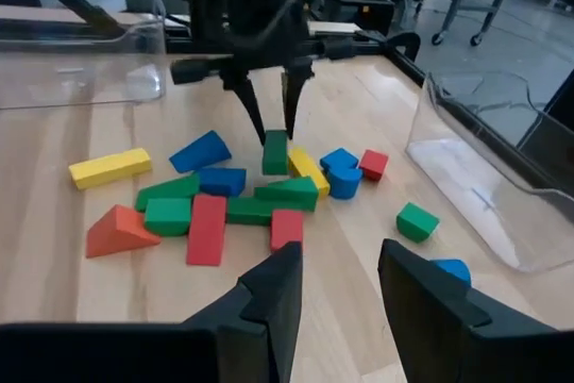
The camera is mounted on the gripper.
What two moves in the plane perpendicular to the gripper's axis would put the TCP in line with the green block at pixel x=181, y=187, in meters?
0.141 meters to the left, 0.058 meters down
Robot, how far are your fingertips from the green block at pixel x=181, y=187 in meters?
about 0.269 meters
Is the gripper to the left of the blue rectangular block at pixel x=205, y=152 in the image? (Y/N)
N
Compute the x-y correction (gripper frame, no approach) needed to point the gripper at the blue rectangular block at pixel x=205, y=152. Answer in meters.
0.134 meters to the left, 0.039 meters down
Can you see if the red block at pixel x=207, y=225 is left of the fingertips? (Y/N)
Y
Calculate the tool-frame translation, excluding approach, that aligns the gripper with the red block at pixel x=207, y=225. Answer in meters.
0.107 meters to the left, 0.082 meters down
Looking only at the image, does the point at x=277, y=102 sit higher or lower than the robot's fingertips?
higher
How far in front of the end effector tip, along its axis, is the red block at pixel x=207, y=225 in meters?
about 0.188 meters
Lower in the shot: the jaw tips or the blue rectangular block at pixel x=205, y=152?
the jaw tips
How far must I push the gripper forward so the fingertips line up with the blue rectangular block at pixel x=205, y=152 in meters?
about 0.288 meters
